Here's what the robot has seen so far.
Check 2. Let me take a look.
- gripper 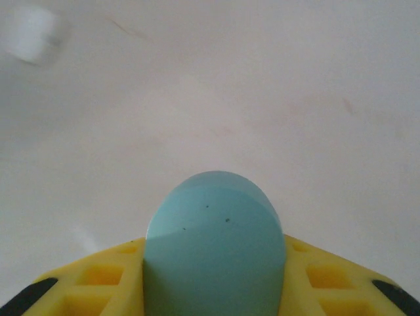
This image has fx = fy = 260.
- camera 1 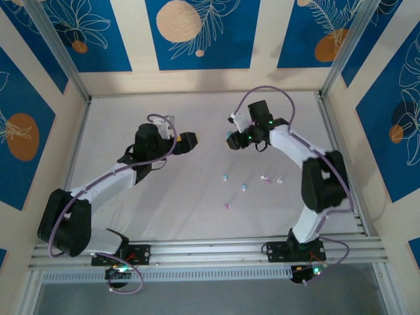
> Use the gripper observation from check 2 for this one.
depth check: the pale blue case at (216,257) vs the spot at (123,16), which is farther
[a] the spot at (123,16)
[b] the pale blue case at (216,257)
[a]
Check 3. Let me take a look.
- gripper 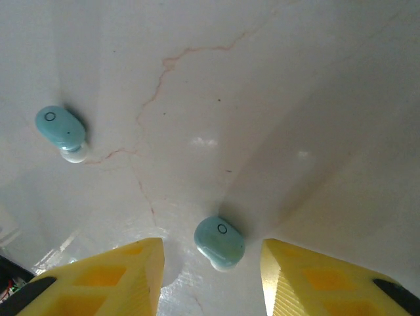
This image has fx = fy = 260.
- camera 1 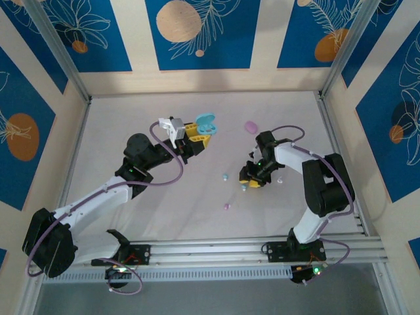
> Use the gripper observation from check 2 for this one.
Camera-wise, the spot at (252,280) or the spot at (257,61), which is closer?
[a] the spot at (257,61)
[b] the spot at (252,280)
[b]
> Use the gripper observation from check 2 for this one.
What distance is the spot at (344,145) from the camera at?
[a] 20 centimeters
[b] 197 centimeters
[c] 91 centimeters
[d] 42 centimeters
[a]
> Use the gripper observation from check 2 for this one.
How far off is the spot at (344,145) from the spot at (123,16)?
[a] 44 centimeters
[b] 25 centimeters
[b]
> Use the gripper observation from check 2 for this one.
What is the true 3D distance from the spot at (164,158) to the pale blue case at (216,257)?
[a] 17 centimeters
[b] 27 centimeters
[a]
